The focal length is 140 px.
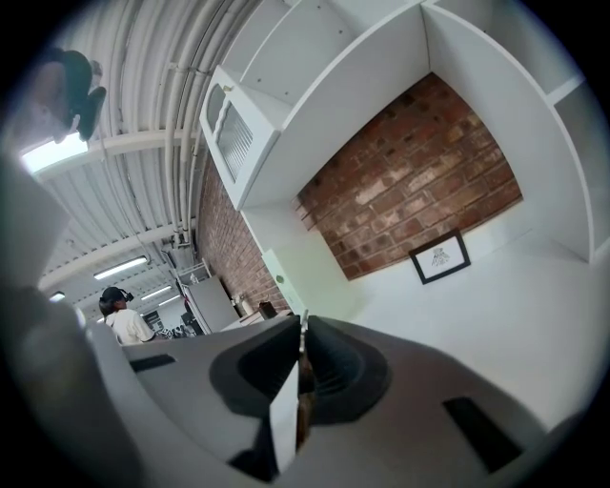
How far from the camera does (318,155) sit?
16.34 inches

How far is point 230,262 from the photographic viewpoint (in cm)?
158.5

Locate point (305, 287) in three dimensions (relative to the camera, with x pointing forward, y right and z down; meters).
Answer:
(0.400, -0.007, 0.127)

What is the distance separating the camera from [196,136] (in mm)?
1011

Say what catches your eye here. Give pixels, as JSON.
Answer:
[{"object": "metal clip", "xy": [302, 324]}]

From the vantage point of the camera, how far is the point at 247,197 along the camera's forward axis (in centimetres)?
42.4

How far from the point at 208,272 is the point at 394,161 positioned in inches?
121.59

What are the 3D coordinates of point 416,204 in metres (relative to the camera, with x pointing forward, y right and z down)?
(0.392, 0.353, -0.125)

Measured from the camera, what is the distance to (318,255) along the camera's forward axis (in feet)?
1.627

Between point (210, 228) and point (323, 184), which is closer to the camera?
point (323, 184)

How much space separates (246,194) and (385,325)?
53.5cm

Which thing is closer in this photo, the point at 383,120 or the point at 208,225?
the point at 383,120

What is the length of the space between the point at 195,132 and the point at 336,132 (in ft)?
5.208

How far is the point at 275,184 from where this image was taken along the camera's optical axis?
44.4cm

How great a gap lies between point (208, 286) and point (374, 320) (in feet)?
7.488

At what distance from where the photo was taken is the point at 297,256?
43.2 centimetres

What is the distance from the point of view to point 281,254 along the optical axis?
0.397 m

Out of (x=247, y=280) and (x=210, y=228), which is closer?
(x=247, y=280)
